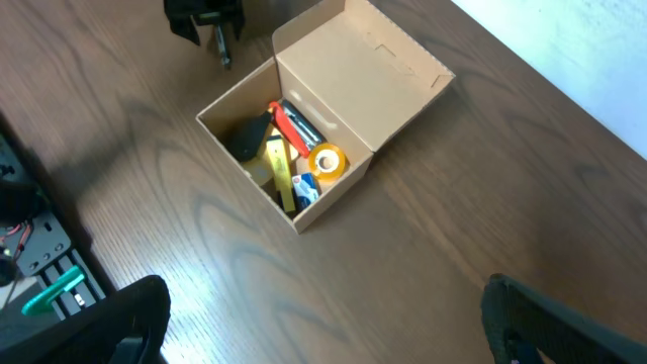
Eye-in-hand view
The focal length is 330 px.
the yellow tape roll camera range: 50.0 cm
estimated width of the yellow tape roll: 5.4 cm
